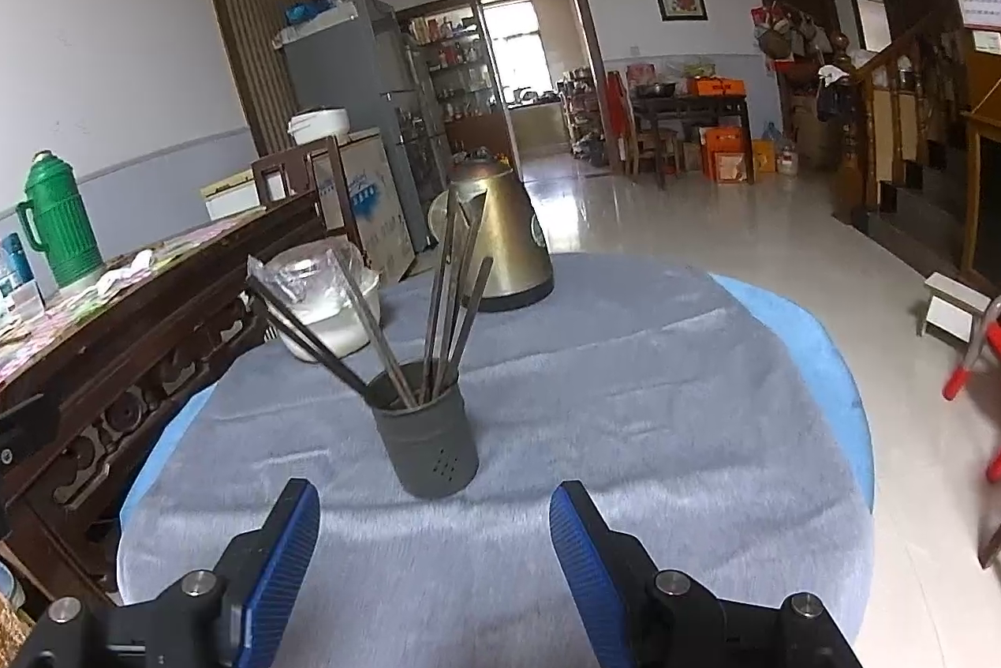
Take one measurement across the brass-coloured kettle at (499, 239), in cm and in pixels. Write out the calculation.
Real span: about 21.4 cm
Edge pixels: (487, 161), (511, 308)
Span in pixels = sqrt((511 - 487)^2 + (308 - 161)^2) = 149 px
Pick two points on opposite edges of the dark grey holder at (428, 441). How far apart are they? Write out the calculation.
Real span: about 7.2 cm
Edge pixels: (383, 443), (467, 420)
Span in pixels = sqrt((467 - 383)^2 + (443 - 420)^2) = 87 px
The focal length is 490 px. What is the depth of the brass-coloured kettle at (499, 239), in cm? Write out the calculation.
Distance from the camera = focal length * real span / span in pixels = 490 * 21.4 / 149 = 70.4 cm
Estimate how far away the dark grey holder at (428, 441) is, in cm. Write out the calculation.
Distance from the camera = focal length * real span / span in pixels = 490 * 7.2 / 87 = 40.6 cm
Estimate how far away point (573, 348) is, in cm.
56.9
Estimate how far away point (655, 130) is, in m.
3.437
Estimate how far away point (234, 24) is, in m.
2.209
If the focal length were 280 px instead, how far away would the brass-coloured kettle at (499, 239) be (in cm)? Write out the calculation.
Distance from the camera = focal length * real span / span in pixels = 280 * 21.4 / 149 = 40.2 cm
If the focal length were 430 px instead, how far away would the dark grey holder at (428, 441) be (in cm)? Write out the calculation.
Distance from the camera = focal length * real span / span in pixels = 430 * 7.2 / 87 = 35.6 cm
